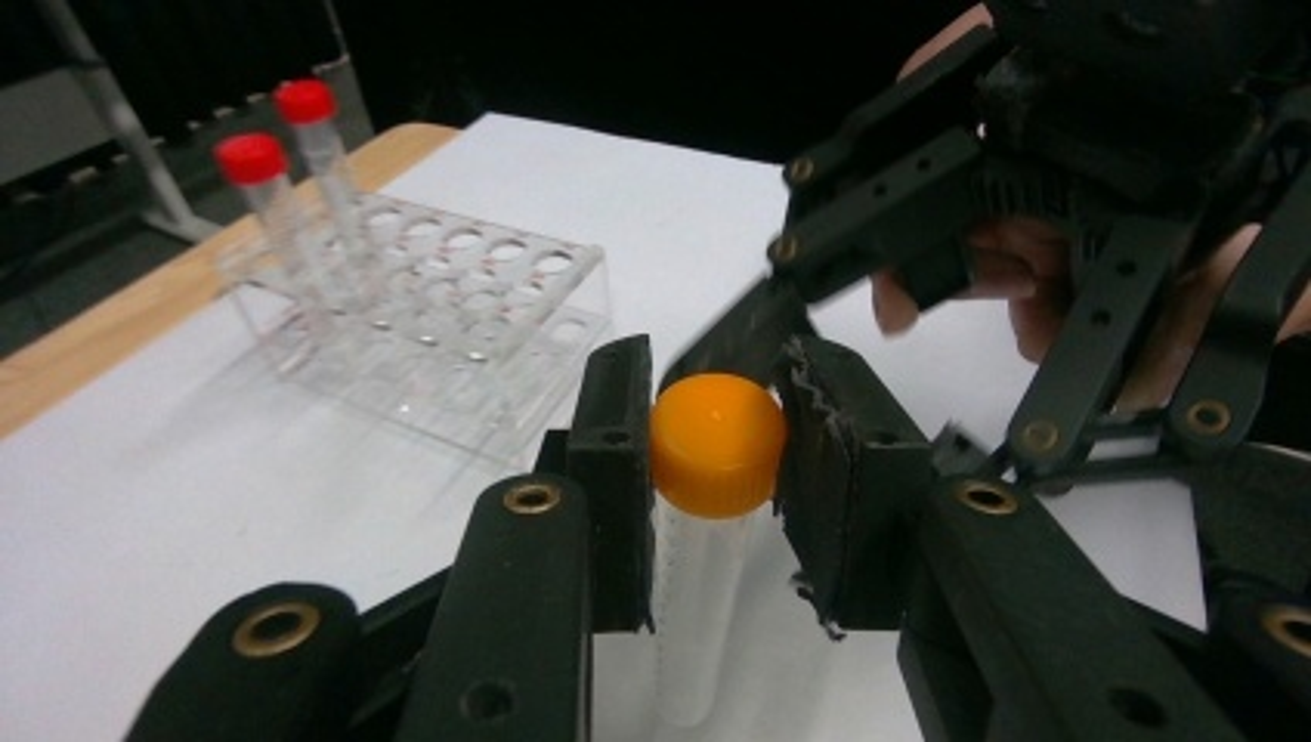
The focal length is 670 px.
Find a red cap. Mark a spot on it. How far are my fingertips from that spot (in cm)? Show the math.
Where the fingertips would meet: at (712, 416), depth ≈ 11.4 cm
Red cap: at (248, 153), depth ≈ 24.6 cm
Forward = object depth − fingertip depth = 24.6 − 11.4 = 13.2 cm
Right of the fingertips ≈ -16.0 cm
Down from the fingertips ≈ -8.8 cm
Straight-line distance = √(forward² + right² + down²) = √(13.2² + (-16.0)² + (-8.8)²) = 22.5 cm
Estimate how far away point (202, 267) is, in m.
0.451
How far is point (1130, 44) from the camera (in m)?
0.121
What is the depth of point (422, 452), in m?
0.305
